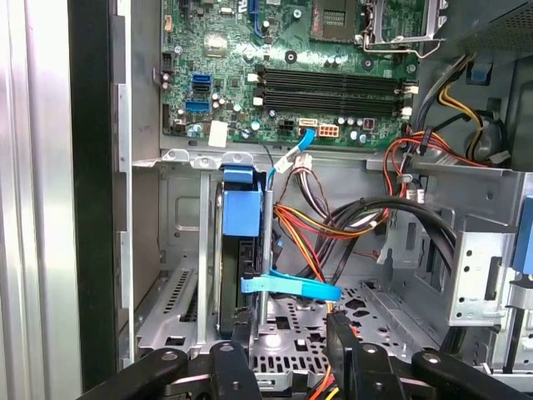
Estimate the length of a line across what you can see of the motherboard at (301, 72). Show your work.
True size ~ 24.6 cm
Opposite edges: (161, 69), (415, 76)
Size in the image = sqrt((415 - 161)**2 + (76 - 69)**2) = 254 px
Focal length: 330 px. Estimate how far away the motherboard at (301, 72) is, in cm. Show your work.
Distance from the camera = focal length * true size / size in the image = 330 * 24.6 / 254 = 32.0 cm
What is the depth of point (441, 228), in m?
0.25
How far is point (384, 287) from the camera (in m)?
0.36
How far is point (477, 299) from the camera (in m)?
0.20
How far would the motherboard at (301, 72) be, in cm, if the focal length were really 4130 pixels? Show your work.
Distance from the camera = focal length * true size / size in the image = 4130 * 24.6 / 254 = 400.0 cm
